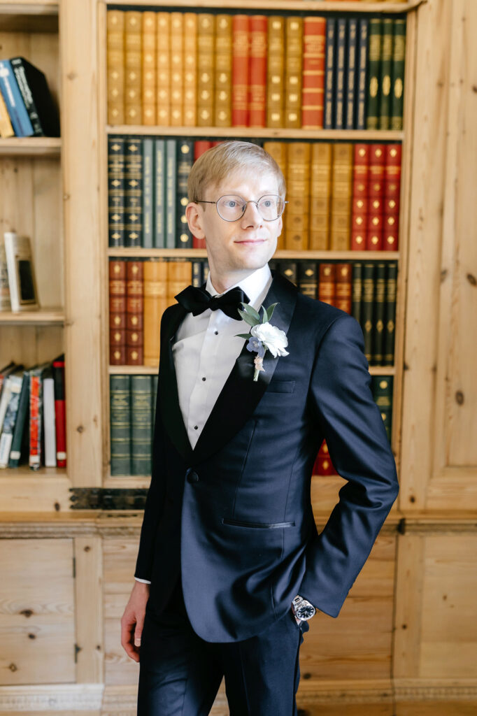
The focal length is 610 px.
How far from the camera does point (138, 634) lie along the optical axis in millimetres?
1365

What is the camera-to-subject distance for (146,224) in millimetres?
1940

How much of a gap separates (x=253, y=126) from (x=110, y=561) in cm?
146

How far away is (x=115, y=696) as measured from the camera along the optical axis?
6.57ft

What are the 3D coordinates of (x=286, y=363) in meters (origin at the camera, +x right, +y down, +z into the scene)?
(0.09, 0.01, 1.14)

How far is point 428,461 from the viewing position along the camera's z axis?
202 cm

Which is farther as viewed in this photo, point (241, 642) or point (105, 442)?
point (105, 442)

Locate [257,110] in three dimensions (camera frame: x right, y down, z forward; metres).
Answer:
(0.06, -0.77, 1.91)

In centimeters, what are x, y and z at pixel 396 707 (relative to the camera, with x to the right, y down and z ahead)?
(52, 116, 203)

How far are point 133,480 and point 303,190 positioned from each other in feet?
3.56

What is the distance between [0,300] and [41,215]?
0.36 m

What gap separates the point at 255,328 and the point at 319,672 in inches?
57.6

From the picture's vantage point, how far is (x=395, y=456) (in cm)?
203

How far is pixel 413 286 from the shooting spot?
1965mm

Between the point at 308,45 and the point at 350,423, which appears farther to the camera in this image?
the point at 308,45

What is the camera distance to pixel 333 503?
6.64ft

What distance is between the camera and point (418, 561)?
2021mm

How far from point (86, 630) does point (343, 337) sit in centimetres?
144

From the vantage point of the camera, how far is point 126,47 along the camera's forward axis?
1874 mm

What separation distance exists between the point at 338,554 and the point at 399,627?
3.59ft
